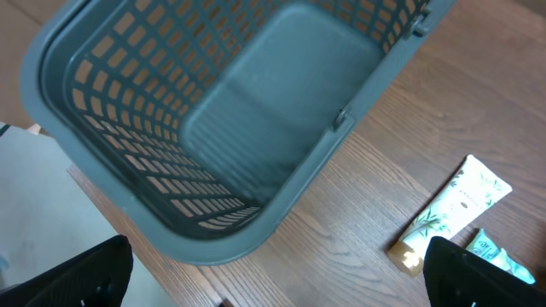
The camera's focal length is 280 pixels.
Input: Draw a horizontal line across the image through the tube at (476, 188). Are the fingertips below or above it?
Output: below
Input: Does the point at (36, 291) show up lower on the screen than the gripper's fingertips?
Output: yes
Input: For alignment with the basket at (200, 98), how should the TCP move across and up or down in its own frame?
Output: left by 5.3in / down by 2.3in
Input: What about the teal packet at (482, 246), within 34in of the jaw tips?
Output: yes
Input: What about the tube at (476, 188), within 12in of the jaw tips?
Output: no
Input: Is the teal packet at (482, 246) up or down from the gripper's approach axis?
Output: down
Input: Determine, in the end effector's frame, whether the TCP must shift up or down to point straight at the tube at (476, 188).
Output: down
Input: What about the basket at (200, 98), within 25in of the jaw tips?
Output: yes
